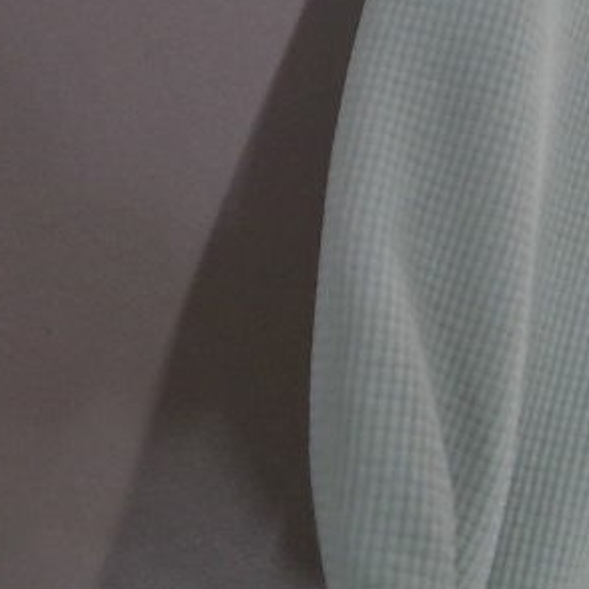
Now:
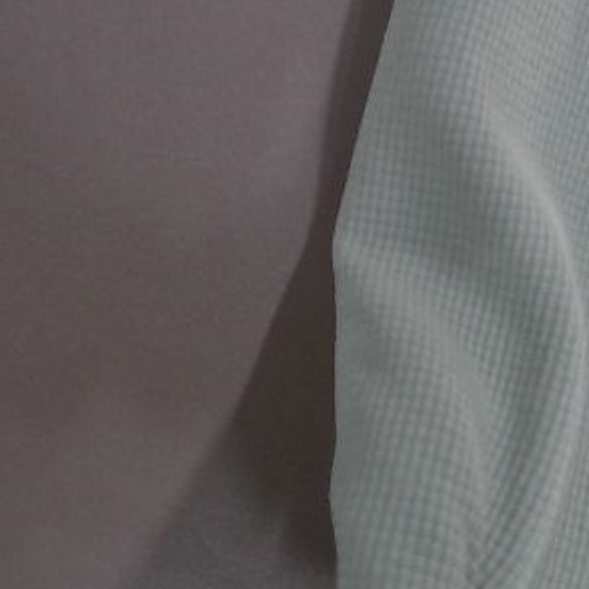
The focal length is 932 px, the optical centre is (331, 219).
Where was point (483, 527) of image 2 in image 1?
[493, 536]
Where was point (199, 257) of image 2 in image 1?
[207, 264]
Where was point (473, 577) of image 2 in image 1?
[483, 586]
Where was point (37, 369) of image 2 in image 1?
[45, 377]
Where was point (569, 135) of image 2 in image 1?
[578, 141]
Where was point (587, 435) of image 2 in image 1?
out of view
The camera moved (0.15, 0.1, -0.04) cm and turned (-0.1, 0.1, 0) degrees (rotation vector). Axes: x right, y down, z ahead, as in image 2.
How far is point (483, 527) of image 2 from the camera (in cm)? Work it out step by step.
In image 1: (493, 536)
Lens distortion: small
With the camera's turn undone = (493, 536) rotated by (0.1, -0.1, 0) degrees = (491, 534)
Parallax in x = 491 - 483 = 8 px, too small to triangulate
Depth: about 16.4 cm
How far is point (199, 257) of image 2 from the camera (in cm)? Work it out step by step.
In image 1: (207, 264)
Lens distortion: small
With the camera's turn undone = (207, 264) rotated by (0.1, -0.1, 0) degrees = (205, 262)
Parallax in x = 205 - 199 = 6 px, too small to triangulate
Depth: about 18.0 cm
